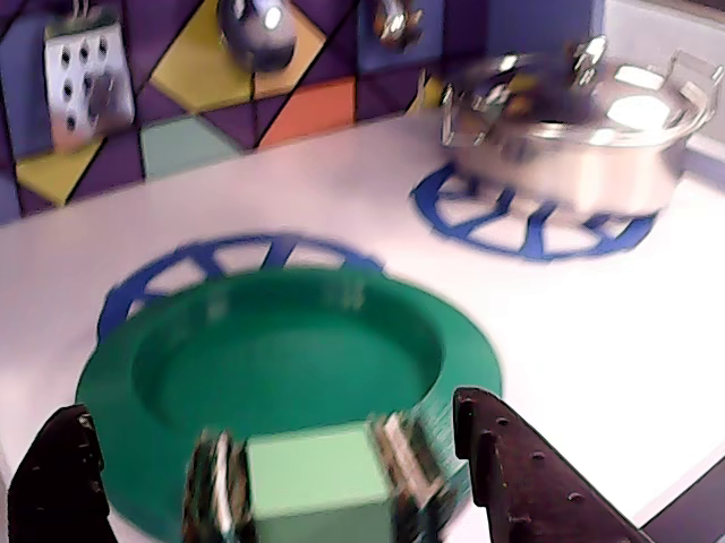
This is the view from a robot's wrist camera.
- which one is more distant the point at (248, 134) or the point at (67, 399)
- the point at (248, 134)
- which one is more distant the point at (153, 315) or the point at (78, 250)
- the point at (78, 250)
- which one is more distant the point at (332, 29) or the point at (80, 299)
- the point at (332, 29)
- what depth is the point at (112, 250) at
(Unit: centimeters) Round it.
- 28cm
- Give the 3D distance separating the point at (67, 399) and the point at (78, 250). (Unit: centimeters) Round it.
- 10cm
